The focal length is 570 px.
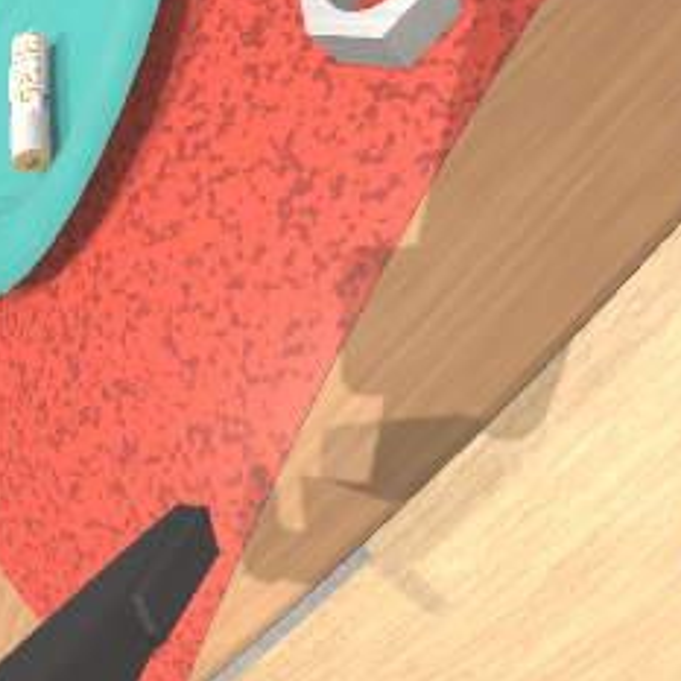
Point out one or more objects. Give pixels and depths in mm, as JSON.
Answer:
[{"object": "plate", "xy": [62, 1], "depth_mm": 180}, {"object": "battery", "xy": [30, 103], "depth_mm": 163}]

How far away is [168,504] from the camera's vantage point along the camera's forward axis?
6.27 inches

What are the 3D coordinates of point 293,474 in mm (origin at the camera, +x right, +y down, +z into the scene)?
(-12, 33, 139)

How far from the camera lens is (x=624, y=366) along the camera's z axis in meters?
0.757

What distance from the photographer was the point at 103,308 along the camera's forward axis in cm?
16.8

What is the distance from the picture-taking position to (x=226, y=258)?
0.473ft

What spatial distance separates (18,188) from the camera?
18.7 centimetres

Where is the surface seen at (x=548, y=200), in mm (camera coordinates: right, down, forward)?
(41, -28, 108)

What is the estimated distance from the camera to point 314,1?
0.367ft

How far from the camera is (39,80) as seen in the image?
0.167 m

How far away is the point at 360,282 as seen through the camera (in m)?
0.127

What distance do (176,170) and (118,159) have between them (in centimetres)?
2.8

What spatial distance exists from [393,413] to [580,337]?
74.1cm
